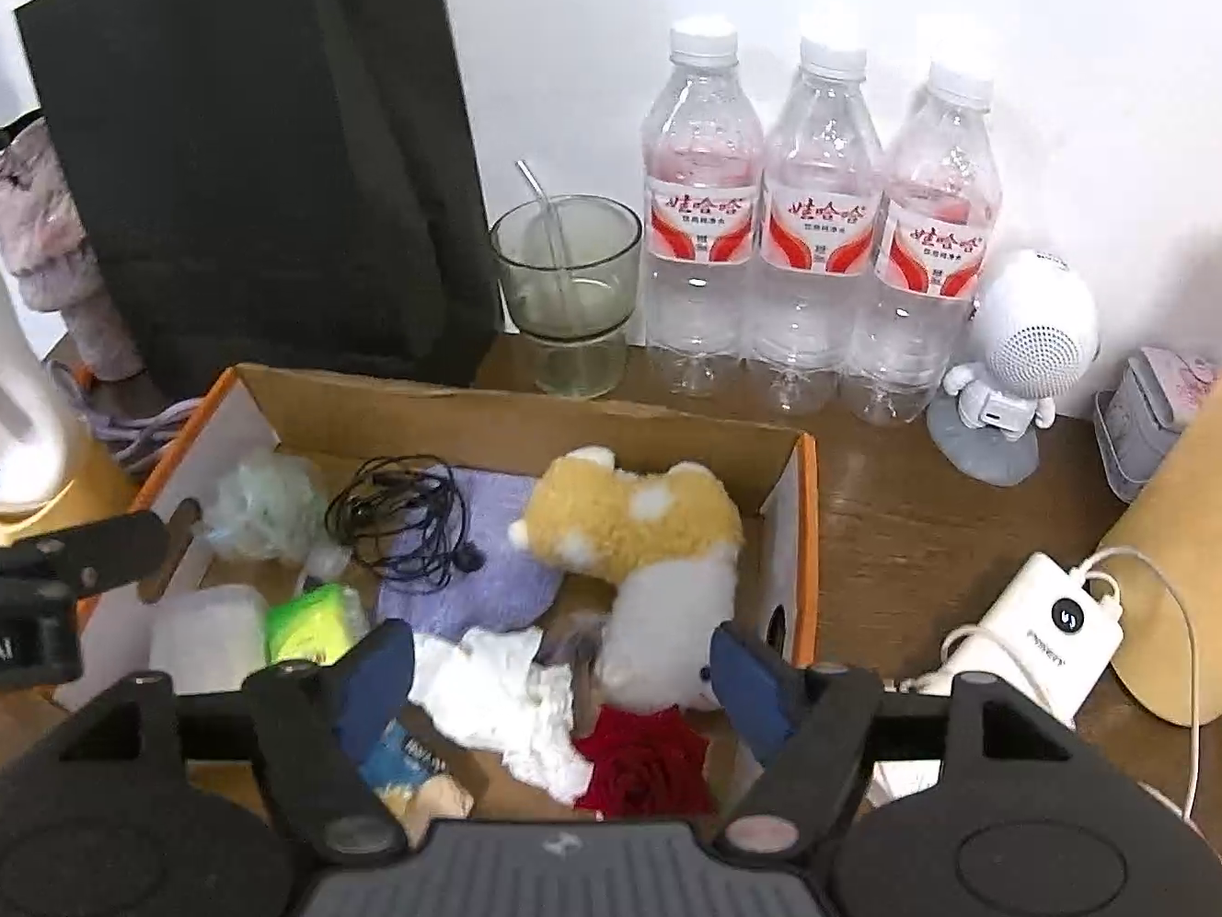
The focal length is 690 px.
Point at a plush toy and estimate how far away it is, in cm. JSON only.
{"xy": [662, 537], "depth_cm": 29.6}
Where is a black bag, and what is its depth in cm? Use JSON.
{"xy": [253, 104], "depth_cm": 26.6}
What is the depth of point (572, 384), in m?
0.420
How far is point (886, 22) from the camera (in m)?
0.257
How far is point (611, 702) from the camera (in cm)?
27.0
